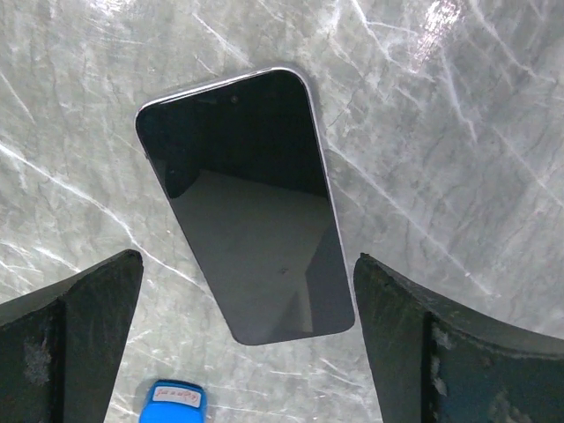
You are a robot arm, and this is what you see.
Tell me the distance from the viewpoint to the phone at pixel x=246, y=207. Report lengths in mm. It's about 170 mm away.
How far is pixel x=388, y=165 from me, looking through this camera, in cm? Looks like 16.9 cm.
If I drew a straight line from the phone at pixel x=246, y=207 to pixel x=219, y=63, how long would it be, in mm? My estimate is 61 mm.
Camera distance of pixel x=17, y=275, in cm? I'd say 19.9 cm.
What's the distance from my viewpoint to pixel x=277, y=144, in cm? That's 15.4 cm.
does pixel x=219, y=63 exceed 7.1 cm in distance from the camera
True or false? True
